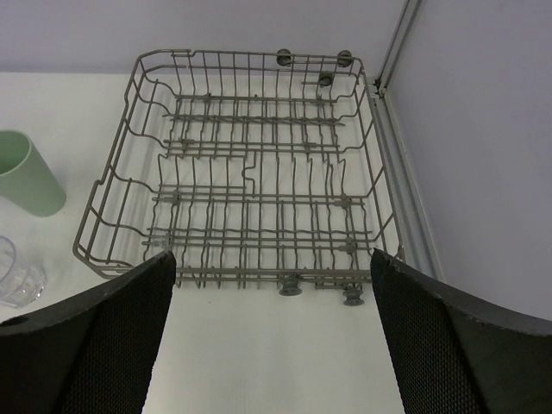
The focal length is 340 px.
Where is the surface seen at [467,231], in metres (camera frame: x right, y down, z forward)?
(0.290, 0.036, 0.504)

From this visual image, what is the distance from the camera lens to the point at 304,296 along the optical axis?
0.50m

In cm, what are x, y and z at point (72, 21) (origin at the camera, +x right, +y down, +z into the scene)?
(-39.5, -36.4, 65.4)

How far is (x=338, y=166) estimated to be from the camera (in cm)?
62.4

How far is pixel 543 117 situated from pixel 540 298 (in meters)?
0.20

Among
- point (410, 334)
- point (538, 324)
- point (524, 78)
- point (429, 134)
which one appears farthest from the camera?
point (429, 134)

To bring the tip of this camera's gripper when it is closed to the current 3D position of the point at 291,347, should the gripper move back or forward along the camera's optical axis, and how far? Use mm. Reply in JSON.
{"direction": "forward", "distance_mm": 314}

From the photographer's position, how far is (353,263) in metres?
0.53

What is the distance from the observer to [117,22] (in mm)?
659

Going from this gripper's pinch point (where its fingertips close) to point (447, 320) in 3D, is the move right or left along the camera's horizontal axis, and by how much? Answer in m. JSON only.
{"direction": "right", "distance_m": 0.043}

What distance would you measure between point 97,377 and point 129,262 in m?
0.47

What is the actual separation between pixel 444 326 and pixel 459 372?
10 mm

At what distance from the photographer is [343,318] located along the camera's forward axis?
19.09 inches

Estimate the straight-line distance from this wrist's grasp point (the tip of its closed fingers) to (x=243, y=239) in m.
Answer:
0.39

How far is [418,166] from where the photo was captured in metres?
0.65

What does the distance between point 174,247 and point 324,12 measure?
53.0cm

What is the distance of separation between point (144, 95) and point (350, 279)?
55.5 centimetres

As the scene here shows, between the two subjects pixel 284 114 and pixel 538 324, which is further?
pixel 284 114

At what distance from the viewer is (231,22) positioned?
66.8 centimetres

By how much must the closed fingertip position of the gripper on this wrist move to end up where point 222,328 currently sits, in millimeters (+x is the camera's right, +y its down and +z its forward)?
(-72, 148, 323)

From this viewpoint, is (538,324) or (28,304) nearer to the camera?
(538,324)

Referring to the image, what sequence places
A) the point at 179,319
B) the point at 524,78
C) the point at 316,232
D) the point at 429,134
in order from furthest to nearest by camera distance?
the point at 429,134 → the point at 316,232 → the point at 179,319 → the point at 524,78

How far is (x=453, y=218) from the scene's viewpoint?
0.54m

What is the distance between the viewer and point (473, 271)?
1.595 ft

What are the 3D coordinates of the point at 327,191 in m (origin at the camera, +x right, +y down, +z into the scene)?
(0.093, -0.028, 0.593)

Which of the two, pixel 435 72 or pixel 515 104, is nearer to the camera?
pixel 515 104

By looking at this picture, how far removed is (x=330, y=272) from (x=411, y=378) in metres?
0.34
